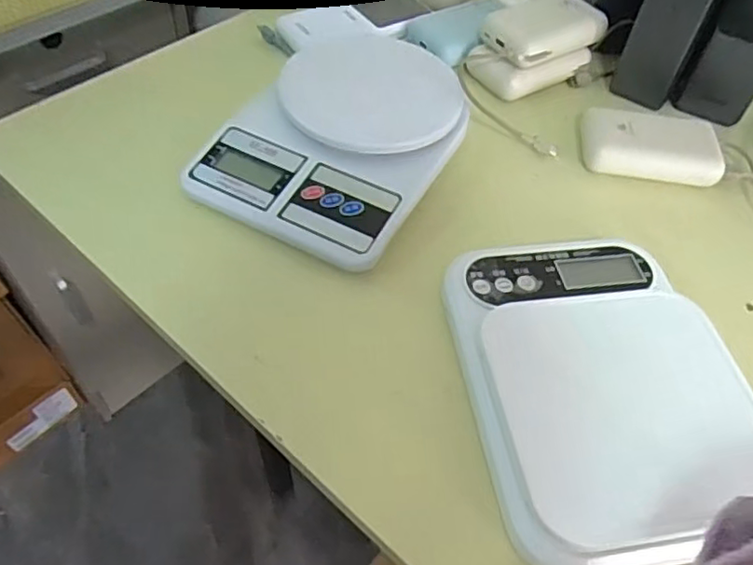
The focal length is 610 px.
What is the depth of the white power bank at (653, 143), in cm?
47.4
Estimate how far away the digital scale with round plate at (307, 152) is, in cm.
47.0
